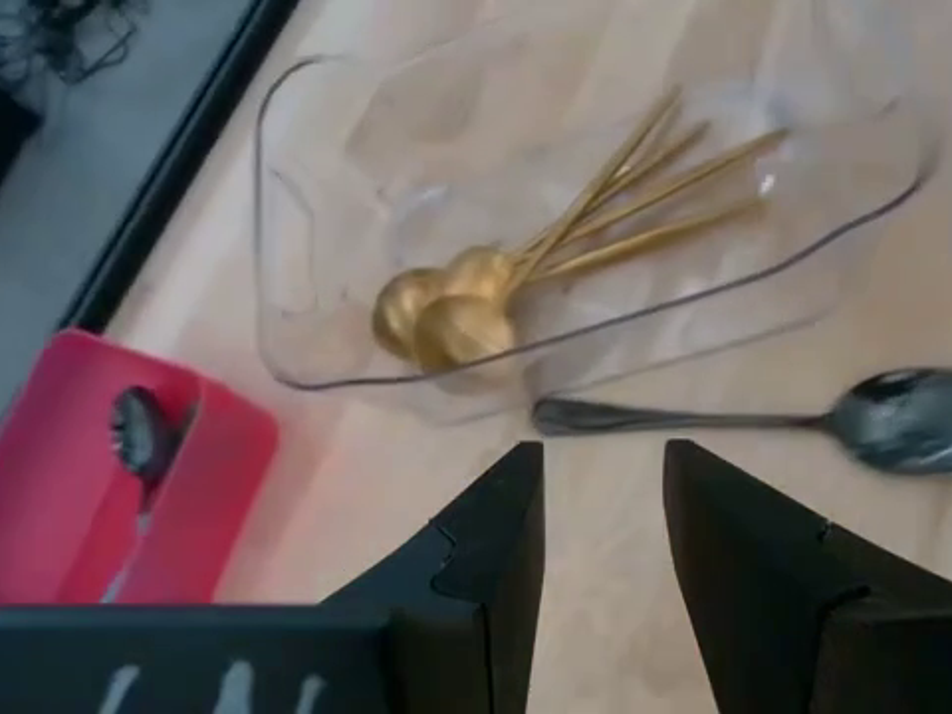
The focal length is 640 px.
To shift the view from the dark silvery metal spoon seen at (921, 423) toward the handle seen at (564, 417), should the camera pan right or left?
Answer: left
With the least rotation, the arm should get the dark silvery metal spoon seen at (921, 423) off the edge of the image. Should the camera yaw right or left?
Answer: left
